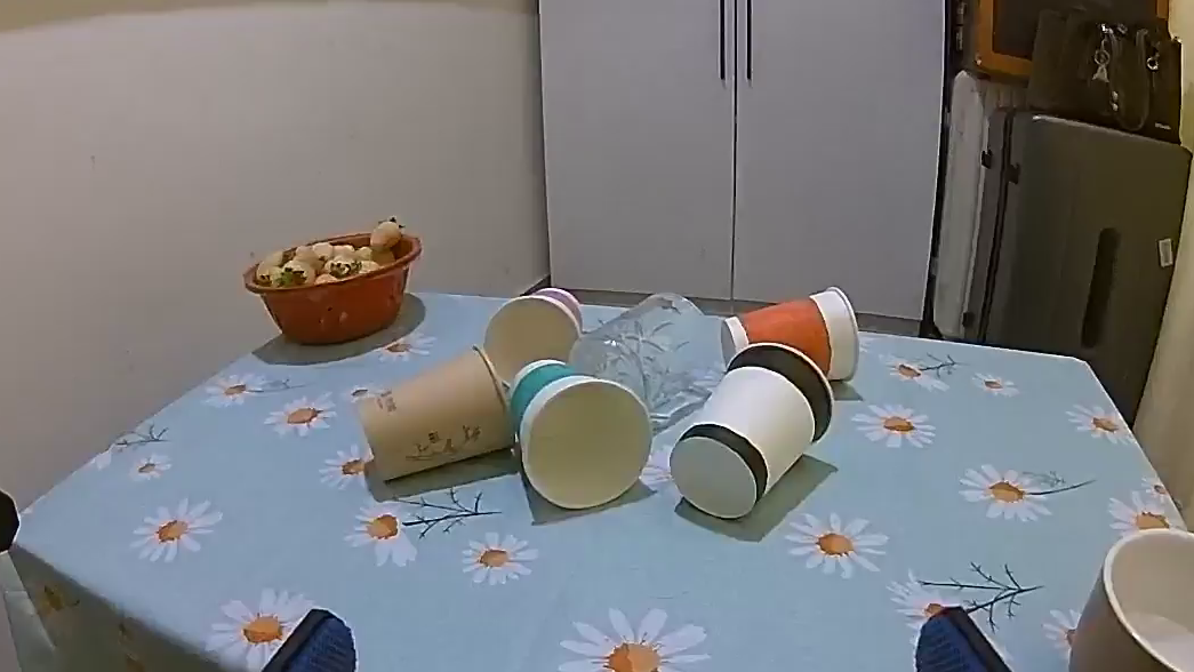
### Counting the beige mug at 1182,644 and the brown paper cup at 445,416, how many lie further right in the image than the brown paper cup at 445,416: none or one?
Options: none | one
one

### With zero at the image's left edge, would a horizontal ruler reading at the brown paper cup at 445,416 exceed one at the beige mug?
Options: no | yes
no

